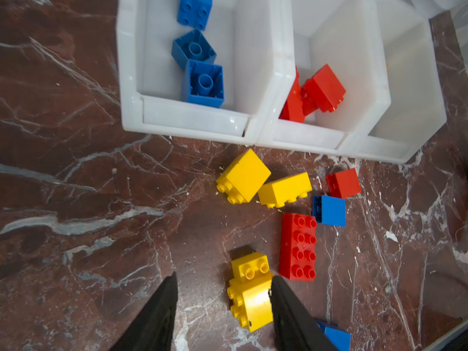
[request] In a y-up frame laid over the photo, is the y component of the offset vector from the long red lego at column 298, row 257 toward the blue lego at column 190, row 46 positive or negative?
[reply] positive
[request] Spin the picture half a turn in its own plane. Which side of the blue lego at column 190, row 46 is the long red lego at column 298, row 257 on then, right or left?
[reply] left
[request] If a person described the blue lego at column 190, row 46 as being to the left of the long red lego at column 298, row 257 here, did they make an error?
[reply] no
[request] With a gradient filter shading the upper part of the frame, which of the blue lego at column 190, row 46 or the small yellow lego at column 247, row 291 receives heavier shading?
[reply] the blue lego
